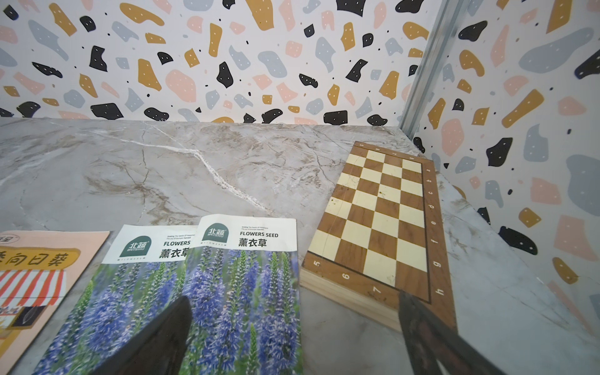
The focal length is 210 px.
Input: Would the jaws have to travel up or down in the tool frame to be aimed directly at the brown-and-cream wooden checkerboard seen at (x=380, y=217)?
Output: down
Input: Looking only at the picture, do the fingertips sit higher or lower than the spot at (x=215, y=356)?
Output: higher
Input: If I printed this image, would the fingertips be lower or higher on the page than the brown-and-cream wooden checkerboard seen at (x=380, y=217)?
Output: lower
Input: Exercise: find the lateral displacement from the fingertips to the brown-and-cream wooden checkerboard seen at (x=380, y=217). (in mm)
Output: right: 90
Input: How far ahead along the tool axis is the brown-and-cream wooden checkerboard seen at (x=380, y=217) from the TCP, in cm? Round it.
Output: 13
